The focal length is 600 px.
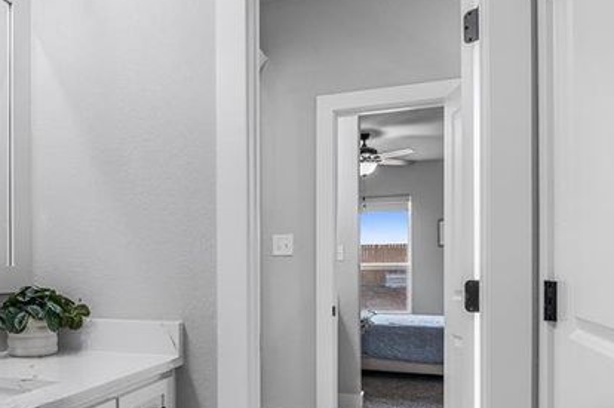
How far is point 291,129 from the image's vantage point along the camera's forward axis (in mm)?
3396

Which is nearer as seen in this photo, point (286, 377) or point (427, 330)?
point (286, 377)

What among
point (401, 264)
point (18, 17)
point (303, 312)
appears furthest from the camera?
point (401, 264)

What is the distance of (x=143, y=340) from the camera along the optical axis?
171 centimetres

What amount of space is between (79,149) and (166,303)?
0.59 meters

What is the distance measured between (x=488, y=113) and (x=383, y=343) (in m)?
4.76

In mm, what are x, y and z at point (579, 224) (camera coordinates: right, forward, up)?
(483, 1225, -47)

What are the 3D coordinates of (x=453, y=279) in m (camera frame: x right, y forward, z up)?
(0.65, 2.94, -0.37)

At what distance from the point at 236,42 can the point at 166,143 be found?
1.14ft

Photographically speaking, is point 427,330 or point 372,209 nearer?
point 427,330

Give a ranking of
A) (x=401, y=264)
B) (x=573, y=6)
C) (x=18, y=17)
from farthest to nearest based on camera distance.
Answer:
(x=401, y=264), (x=18, y=17), (x=573, y=6)

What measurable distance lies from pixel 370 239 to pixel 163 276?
6958mm

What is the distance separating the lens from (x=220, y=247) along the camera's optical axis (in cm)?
169

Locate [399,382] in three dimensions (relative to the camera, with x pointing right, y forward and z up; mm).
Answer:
(826, 5747, -1686)

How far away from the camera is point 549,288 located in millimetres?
1411

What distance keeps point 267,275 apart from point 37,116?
1.70m

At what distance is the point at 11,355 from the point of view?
5.38 feet

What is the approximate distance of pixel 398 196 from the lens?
330 inches

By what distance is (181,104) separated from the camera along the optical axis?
70.0 inches

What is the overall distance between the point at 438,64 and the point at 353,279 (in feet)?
6.17

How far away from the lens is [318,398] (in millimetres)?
3153

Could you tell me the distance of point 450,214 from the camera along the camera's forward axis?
9.69 feet
